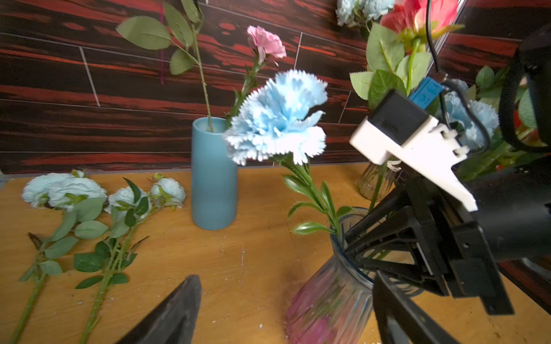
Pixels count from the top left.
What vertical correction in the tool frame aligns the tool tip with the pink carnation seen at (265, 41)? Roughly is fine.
up 0.13 metres
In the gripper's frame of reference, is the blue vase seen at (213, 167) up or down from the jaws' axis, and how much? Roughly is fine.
down 0.06 metres
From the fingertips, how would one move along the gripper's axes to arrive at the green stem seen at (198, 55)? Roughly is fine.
left 0.14 metres, up 0.11 metres, forward 0.32 metres
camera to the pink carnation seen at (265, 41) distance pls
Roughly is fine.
0.31 metres
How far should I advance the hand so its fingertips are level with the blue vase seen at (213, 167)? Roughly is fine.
0.25 metres
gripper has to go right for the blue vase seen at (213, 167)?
no
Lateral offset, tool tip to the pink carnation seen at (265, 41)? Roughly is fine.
left 0.03 metres
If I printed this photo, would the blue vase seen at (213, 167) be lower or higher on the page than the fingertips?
higher
